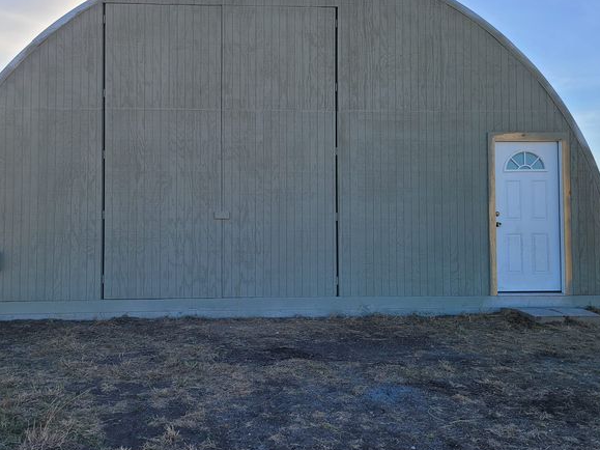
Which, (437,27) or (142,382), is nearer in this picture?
(142,382)

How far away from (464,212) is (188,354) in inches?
177

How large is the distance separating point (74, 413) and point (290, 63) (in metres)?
5.43

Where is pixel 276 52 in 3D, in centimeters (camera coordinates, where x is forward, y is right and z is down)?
(733, -35, -251)

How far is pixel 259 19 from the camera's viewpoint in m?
7.29

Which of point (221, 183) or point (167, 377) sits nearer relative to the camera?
point (167, 377)

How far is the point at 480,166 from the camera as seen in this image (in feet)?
25.1

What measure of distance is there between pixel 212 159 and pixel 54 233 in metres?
2.42

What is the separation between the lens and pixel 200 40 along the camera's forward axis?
7.19 metres

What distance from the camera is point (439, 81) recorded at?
7.64 m

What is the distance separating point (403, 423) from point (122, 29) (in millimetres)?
6280

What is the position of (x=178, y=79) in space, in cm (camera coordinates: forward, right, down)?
(715, -173, -208)

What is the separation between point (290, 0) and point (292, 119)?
1745mm

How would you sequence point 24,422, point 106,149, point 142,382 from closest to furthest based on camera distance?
1. point 24,422
2. point 142,382
3. point 106,149

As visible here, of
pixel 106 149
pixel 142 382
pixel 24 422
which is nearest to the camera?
pixel 24 422

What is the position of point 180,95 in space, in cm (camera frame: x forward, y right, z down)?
(715, -170, -184)

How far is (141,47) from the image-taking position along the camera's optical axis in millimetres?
7103

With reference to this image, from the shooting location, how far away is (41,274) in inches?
270

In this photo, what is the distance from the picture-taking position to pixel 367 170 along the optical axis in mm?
7473

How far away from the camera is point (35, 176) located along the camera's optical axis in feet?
22.5

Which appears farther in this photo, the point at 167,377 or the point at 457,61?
the point at 457,61

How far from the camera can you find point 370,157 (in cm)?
748

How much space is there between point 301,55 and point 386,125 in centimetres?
161
